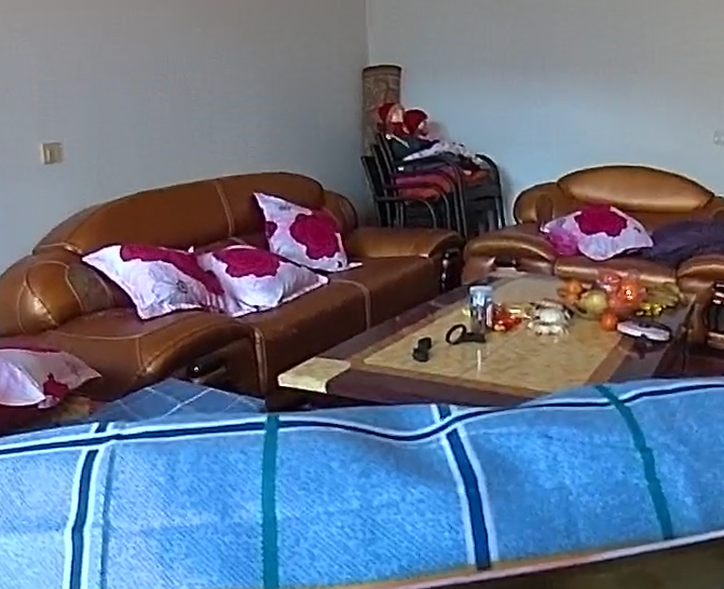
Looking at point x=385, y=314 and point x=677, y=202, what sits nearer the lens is point x=385, y=314.
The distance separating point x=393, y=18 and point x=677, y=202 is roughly 2.28 m.
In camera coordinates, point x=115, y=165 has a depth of 2.77 m.
